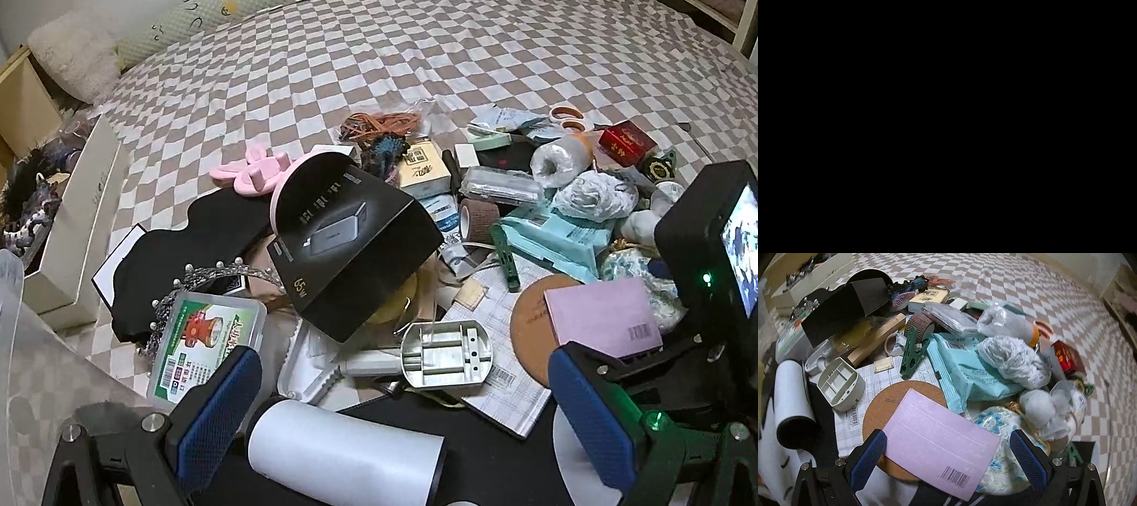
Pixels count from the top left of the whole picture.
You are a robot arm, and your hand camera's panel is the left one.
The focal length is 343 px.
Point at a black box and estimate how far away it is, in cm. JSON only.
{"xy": [350, 246], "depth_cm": 20.5}
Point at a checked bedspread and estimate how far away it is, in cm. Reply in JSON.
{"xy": [434, 33], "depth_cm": 55.9}
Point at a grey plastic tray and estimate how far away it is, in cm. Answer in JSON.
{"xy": [443, 353], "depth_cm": 22.9}
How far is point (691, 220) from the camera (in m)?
0.098
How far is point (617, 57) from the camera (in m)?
0.508
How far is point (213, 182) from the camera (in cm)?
39.4
